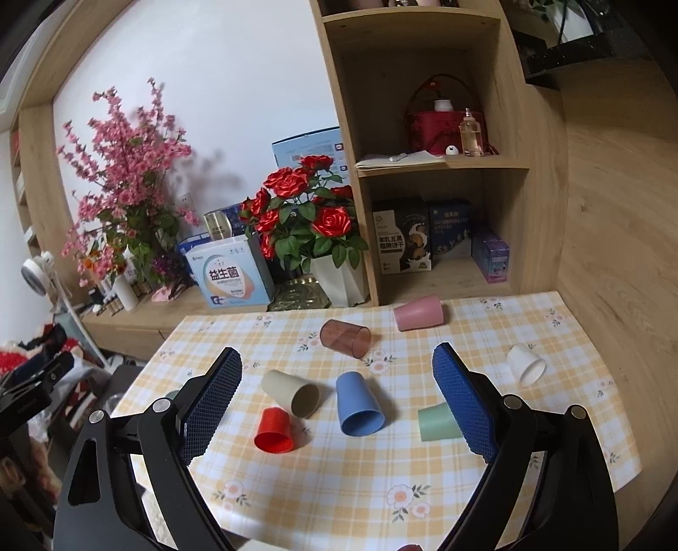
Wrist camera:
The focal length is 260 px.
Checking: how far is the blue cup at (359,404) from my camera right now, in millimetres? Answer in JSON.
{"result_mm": 368}
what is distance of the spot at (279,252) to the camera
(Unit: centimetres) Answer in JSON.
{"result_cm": 57.2}
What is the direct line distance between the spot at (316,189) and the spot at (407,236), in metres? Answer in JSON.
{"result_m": 0.381}
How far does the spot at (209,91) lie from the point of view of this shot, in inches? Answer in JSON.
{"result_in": 30.0}
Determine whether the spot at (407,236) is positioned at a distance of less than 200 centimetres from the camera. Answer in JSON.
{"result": true}
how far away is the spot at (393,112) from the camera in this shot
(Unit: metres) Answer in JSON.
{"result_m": 0.704}
